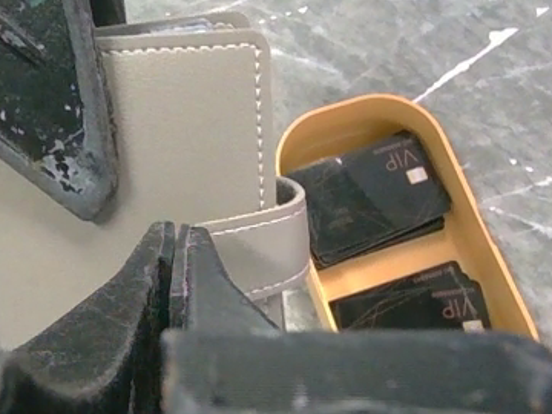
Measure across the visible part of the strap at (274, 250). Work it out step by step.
Physical size ≈ 2.0 cm
Edges: (253, 214), (293, 283)
Apparent size = √((293 − 253)² + (283 − 214)²) = 80 px
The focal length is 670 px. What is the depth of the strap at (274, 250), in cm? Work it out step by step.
Distance = focal length × physical size ÷ apparent size = 670 × 2.0 ÷ 80 = 16.8 cm
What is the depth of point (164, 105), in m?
0.15
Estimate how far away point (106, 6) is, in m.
0.17
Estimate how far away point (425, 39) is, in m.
0.46
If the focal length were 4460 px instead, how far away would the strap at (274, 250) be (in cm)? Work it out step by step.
Distance = focal length × physical size ÷ apparent size = 4460 × 2.0 ÷ 80 = 111.5 cm
